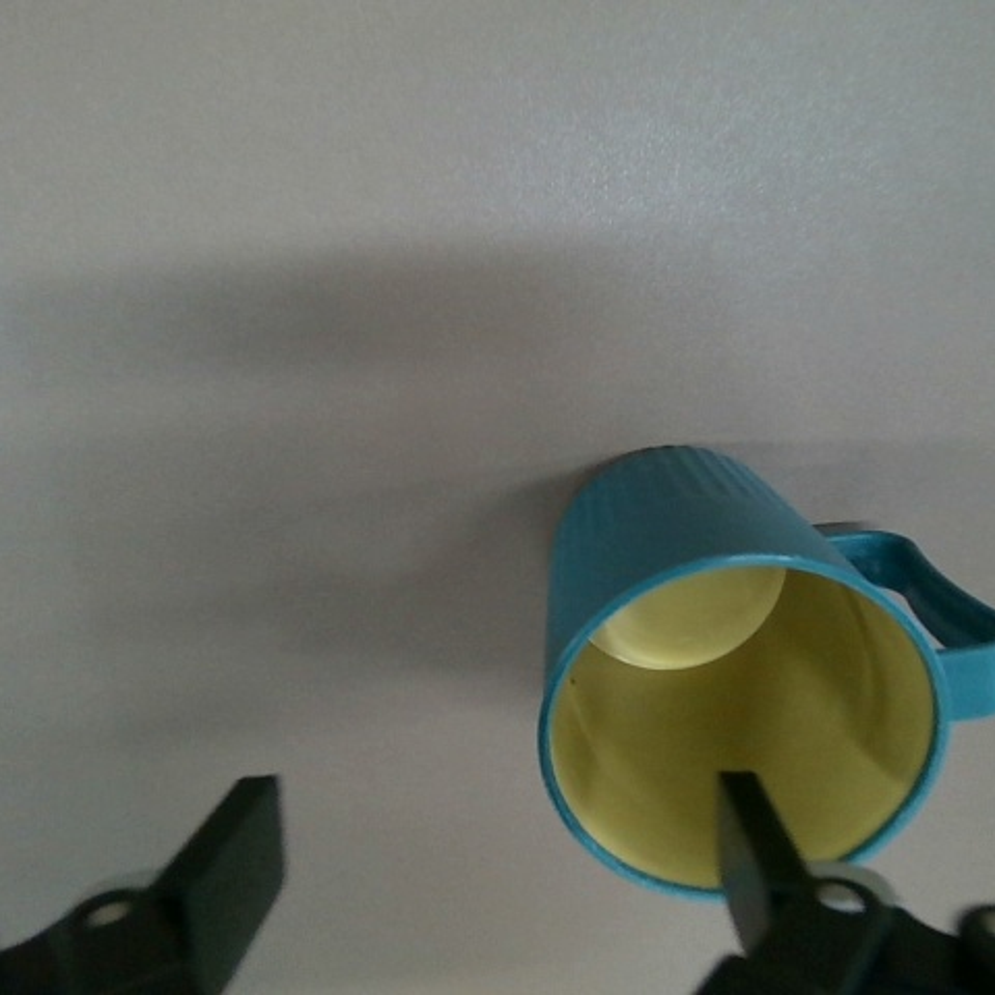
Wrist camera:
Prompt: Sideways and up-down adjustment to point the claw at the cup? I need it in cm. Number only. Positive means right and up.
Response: (6.6, 0.7)

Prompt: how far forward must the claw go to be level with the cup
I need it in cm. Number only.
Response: 8.7

